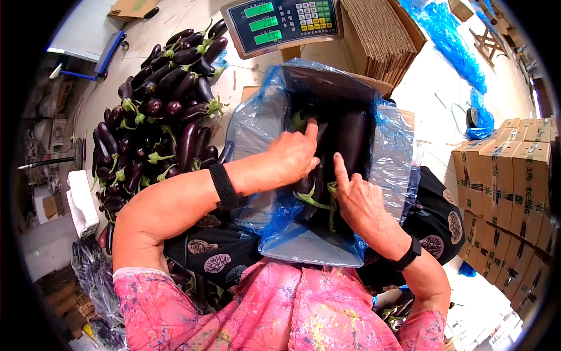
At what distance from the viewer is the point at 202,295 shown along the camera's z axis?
26.69 inches

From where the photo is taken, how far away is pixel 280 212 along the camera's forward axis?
38.2cm

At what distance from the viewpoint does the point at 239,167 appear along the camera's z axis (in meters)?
0.225

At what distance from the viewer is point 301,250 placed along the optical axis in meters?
0.292

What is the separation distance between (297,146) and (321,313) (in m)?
0.251

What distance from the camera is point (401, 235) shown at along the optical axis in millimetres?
242

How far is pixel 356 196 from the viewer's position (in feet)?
0.891

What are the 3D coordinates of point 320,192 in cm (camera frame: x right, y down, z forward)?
(6.9, 2.4, 38.9)

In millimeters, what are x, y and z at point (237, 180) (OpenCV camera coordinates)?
(-62, -1, 212)

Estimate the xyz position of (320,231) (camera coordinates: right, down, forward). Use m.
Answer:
(0.072, 0.112, 0.390)

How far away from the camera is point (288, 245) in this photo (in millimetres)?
306

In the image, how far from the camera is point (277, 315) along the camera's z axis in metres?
0.191

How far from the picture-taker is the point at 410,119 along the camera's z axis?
28.1 cm

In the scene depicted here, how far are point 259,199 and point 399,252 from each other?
0.882ft

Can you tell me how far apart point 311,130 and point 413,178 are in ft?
0.741

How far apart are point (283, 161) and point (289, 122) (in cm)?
13.8

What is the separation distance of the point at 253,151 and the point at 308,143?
0.113 metres

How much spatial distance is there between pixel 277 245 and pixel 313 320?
0.147m
